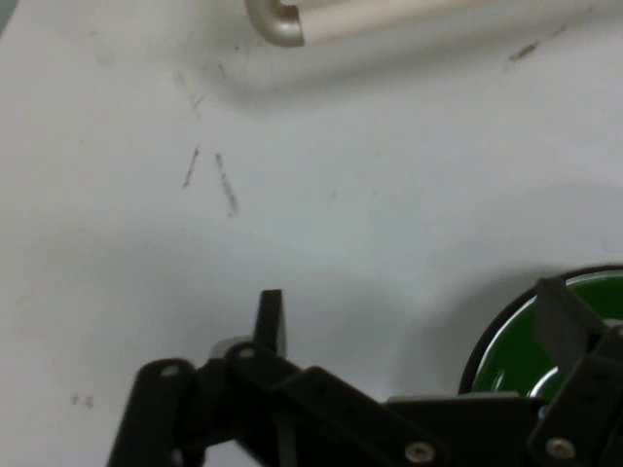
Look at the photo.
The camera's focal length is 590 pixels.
Say the depth of the point at x=16, y=284. Answer in meters. From the viewpoint of this photo, the point at x=16, y=284 is 0.334 m away.
Say the depth of the green bowl at x=505, y=356. Answer in meters. From the viewpoint of this photo, the green bowl at x=505, y=356 is 0.267 m away.
Say the depth of the point at x=269, y=138. Answer in meters. From the viewpoint of this photo, the point at x=269, y=138 is 0.338 m away.
Say the depth of the point at x=569, y=106. Answer in meters. From the viewpoint of this photo, the point at x=569, y=106 is 0.319 m away.
